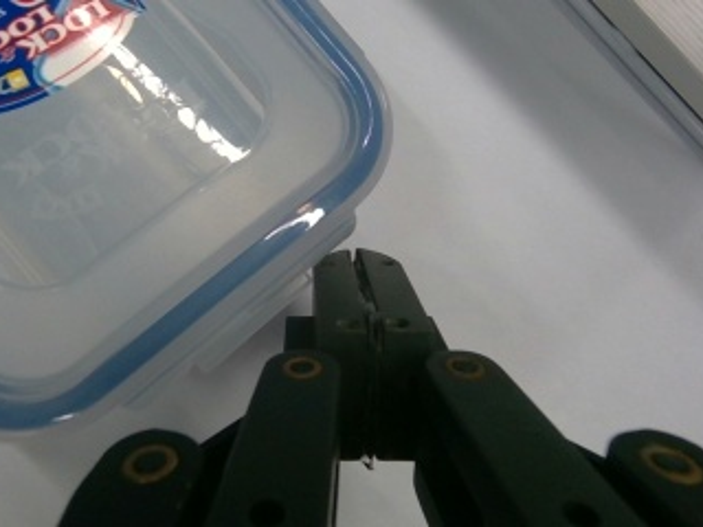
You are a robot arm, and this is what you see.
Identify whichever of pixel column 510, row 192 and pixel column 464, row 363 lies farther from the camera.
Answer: pixel column 510, row 192
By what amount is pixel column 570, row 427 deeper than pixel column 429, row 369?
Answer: about 74 mm
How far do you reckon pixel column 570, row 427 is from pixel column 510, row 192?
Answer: about 72 mm
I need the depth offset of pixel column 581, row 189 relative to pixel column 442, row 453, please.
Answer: about 89 mm
